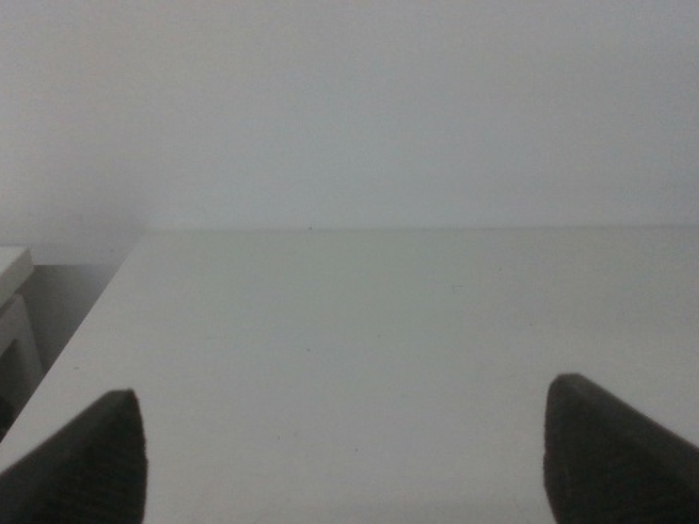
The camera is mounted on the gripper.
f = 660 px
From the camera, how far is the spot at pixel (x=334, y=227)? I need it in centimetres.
~65.5 cm.
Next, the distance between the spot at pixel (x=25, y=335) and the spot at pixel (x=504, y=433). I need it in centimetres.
~48.2 cm.
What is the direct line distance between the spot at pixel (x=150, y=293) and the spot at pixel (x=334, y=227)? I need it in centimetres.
~19.4 cm.
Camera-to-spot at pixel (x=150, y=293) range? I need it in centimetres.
~55.1 cm.
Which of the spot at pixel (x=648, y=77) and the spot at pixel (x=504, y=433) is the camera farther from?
The spot at pixel (x=648, y=77).
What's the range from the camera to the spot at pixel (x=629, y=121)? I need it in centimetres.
~60.8 cm.
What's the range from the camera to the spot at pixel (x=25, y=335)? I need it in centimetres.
~64.3 cm.
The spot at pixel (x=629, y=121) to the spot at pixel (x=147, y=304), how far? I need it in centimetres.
~45.4 cm.
